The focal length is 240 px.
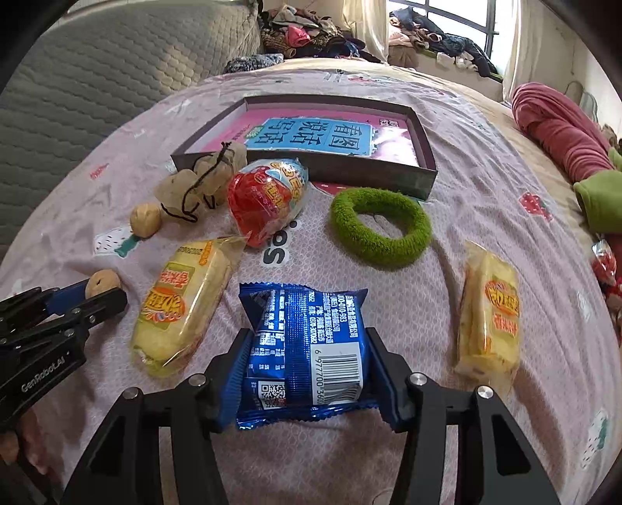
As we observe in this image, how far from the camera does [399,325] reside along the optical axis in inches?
5.12

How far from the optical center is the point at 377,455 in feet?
0.288

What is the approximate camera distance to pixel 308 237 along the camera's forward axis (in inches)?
6.98

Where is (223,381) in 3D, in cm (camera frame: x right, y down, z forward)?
(-3.0, 3.9, 7.5)

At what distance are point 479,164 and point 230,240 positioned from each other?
34.0 cm

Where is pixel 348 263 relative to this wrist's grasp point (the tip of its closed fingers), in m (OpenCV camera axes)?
(0.026, -0.042, 0.029)

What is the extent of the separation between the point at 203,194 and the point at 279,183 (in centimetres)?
6.1

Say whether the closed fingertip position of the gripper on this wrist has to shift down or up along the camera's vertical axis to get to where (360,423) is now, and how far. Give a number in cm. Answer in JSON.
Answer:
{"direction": "down", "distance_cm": 3.8}

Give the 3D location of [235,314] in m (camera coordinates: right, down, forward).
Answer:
(-0.044, 0.025, 0.136)

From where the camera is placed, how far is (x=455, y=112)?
393 millimetres

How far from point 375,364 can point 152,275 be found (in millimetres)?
169

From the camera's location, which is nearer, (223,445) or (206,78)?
(223,445)

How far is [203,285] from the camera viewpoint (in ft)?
0.407

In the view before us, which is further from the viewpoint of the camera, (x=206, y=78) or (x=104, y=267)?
(x=206, y=78)

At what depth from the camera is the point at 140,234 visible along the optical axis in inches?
7.11

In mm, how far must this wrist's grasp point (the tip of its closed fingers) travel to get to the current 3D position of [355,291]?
35

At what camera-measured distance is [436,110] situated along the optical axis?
374mm

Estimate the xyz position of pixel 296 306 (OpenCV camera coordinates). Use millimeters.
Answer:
(-6, 16, 111)

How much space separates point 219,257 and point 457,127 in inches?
18.80

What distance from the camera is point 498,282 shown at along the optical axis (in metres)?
0.115

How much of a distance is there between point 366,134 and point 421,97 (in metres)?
0.348

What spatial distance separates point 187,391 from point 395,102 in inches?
21.26

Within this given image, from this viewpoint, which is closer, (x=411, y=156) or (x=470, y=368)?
(x=470, y=368)

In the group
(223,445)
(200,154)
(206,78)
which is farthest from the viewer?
(206,78)

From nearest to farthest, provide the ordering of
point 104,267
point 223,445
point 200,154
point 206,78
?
point 223,445 < point 104,267 < point 200,154 < point 206,78

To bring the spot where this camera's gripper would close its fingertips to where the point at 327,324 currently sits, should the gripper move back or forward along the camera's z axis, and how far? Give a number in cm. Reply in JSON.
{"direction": "back", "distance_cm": 2.3}

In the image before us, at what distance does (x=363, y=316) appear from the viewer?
13.5 cm
